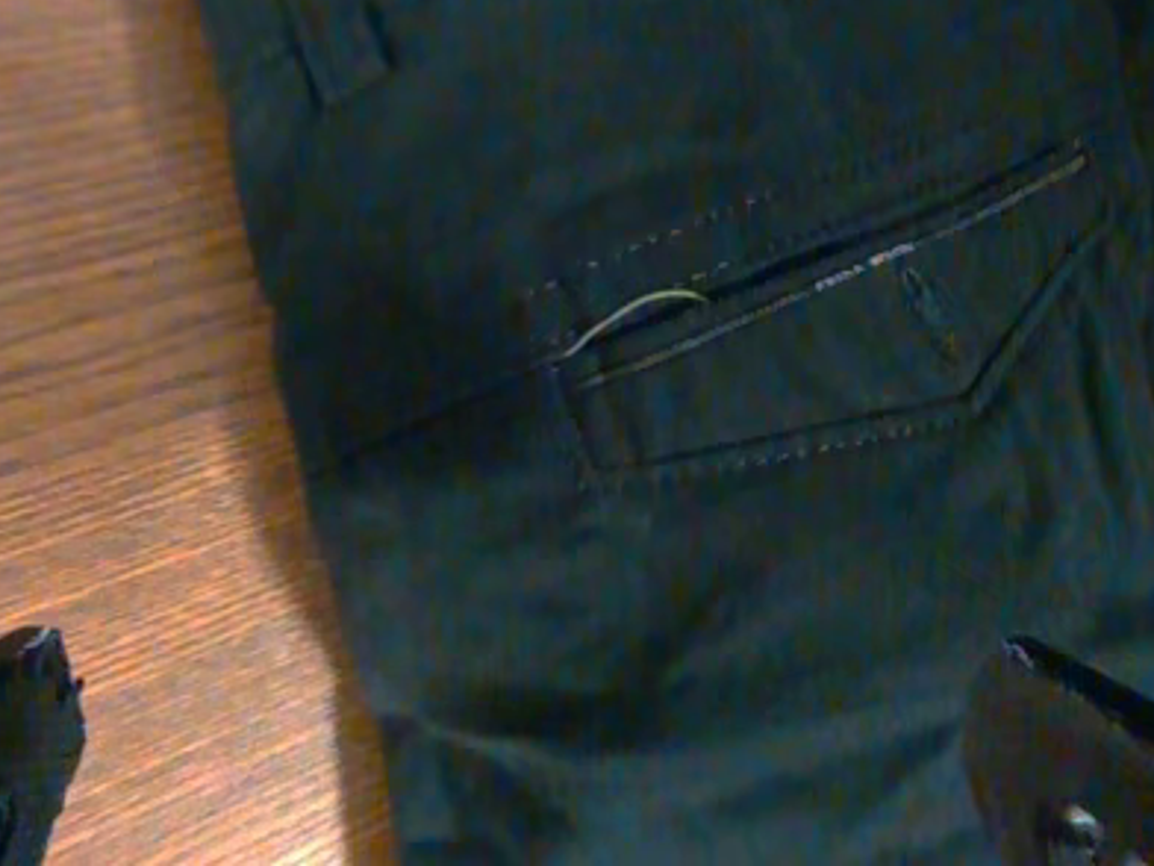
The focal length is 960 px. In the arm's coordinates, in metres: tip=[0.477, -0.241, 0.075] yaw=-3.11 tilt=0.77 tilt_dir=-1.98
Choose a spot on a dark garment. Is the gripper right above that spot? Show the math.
Dark garment: pixel (769, 57)
Going straight down, the gripper lands at: (380, 644)
Gap right in the image ≈ 0.062 m
Gap up in the image ≈ 0.103 m
Image right, in the arm's axes = (cos(yaw), sin(yaw)) = (cos(-3.11), sin(-3.11)) = (-1.000, -0.032)
Image up, in the arm's axes = (-sin(yaw), cos(yaw)) = (0.032, -1.000)
Move = gap right · image right + gap up · image up = 0.062 · (-1.000, -0.032) + 0.103 · (0.032, -1.000) = (-0.059, -0.105) m
Goal = tip + move = (0.477, -0.241) + (-0.059, -0.105) = (0.418, -0.346) m
Distance to move = √((-0.059)² + (-0.105)²) = 0.120 m
Lined up (within 0.02 m)? 0.120 ≥ 0.02, so no
